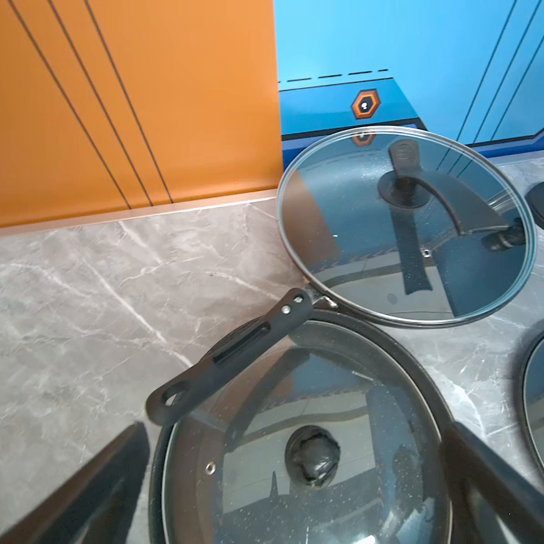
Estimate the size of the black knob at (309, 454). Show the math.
True span ≈ 4.3 cm
Edge pixels: (286, 447), (338, 464)
Span in pixels = √((338 - 286)² + (464 - 447)²) = 55 px
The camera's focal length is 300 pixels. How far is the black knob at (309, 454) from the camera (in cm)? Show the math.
Distance from the camera = focal length · true span / span in pixels = 300 · 4.3 / 55 = 23.5 cm
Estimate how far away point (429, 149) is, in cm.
45.3
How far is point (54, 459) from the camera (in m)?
0.313
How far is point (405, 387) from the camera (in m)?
0.323
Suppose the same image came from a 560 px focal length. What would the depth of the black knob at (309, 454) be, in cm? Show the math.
Distance from the camera = focal length · true span / span in pixels = 560 · 4.3 / 55 = 43.8 cm
